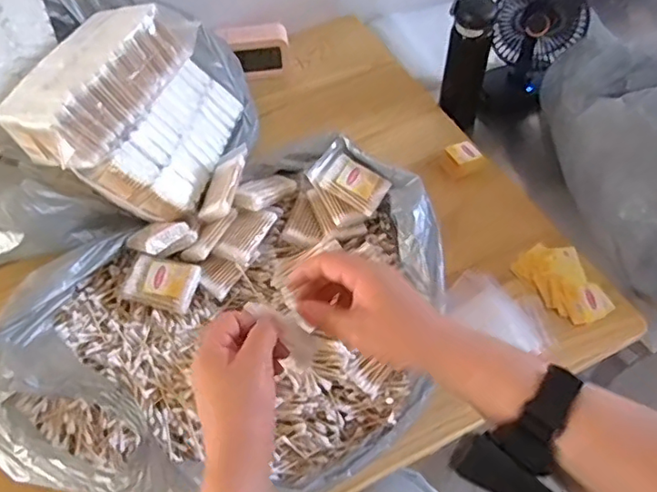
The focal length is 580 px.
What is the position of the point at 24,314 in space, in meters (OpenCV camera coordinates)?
(-0.312, 0.071, 0.590)

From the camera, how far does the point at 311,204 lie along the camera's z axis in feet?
2.329

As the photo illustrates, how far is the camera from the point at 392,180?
0.696 metres

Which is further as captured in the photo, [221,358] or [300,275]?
[300,275]

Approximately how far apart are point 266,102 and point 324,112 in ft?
0.356

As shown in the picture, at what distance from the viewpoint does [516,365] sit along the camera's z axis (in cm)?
40.4

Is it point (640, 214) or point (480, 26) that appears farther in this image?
point (480, 26)

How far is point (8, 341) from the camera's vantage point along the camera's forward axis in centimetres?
56.4

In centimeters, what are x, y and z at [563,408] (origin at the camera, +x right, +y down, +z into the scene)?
(15.5, 10.7, 38.6)

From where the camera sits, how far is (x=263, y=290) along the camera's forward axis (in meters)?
0.673

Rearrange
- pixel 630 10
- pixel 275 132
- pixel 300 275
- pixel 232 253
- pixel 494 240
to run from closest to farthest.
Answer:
pixel 300 275, pixel 232 253, pixel 494 240, pixel 275 132, pixel 630 10

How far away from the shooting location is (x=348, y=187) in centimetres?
68.2

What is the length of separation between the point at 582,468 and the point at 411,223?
0.317 m

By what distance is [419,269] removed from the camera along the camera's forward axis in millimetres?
636

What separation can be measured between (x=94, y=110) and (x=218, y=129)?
0.172m

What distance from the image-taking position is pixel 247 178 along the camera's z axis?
71.8 cm

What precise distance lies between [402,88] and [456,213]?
0.929 ft

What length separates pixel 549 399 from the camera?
39.1 cm

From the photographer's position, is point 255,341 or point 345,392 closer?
point 255,341

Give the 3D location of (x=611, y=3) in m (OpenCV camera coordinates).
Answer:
(0.654, -0.563, 1.381)

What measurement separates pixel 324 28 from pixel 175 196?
51.8 cm

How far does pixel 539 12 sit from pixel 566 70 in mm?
120

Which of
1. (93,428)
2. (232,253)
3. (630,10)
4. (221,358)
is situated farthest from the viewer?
(630,10)
